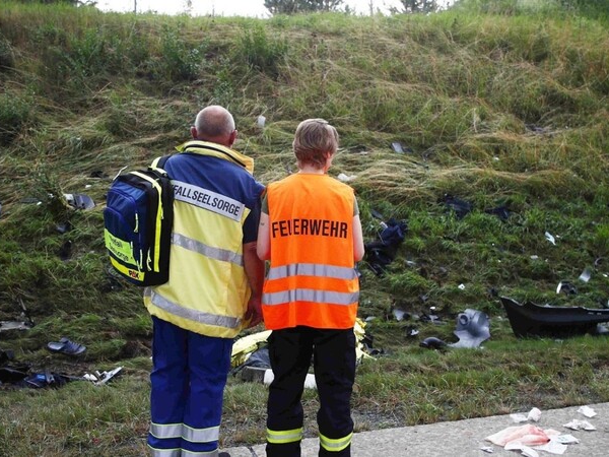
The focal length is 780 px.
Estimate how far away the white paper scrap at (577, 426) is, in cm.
475.0
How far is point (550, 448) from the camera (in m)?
4.43
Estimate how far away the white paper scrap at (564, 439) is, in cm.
454.1
